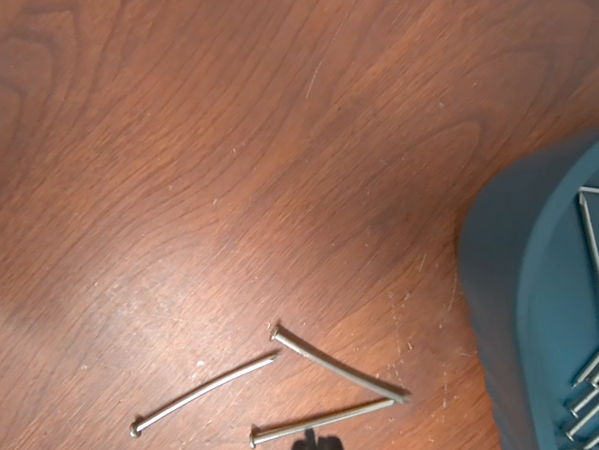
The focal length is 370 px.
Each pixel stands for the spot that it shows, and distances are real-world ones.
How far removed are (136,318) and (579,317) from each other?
20.2cm

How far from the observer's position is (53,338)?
158 millimetres

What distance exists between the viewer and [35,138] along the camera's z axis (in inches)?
5.83

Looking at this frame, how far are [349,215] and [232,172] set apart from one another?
5.1 cm

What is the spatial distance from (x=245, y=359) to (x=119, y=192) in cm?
8.3

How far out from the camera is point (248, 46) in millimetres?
147

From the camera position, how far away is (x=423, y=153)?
15.4cm

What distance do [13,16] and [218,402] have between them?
15.9cm

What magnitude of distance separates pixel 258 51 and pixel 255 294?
90mm

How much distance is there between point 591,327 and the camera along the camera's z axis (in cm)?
16.4

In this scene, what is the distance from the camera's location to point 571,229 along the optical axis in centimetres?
15.8

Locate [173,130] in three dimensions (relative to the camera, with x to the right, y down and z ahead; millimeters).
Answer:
(-48, -34, 150)

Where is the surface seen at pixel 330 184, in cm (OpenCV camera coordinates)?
(1.3, -1.5, 15.5)

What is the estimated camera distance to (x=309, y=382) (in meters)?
0.17

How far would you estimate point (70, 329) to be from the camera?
158 millimetres

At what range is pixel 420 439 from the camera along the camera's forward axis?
171 millimetres

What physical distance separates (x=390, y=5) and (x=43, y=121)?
138mm

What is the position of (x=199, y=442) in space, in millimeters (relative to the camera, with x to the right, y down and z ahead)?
(-46, 94, 168)
